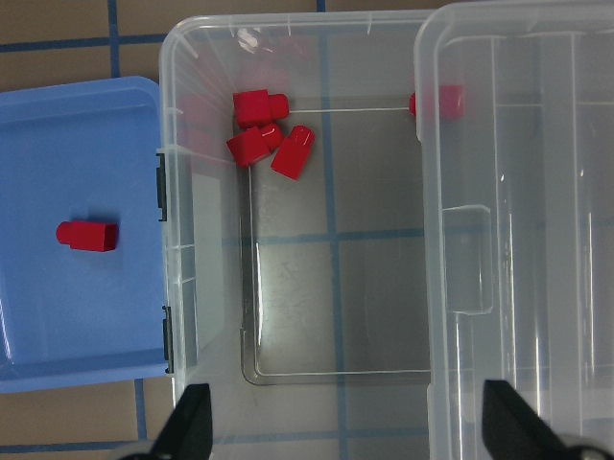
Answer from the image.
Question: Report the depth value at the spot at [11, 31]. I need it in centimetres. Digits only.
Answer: 50.9

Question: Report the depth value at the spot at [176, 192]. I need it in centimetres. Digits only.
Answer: 34.4

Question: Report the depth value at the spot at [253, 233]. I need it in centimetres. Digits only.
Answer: 51.4

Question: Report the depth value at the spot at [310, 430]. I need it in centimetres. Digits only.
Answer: 52.5

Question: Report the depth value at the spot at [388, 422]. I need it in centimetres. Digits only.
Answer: 52.5

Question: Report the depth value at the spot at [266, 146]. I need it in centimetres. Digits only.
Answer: 47.6

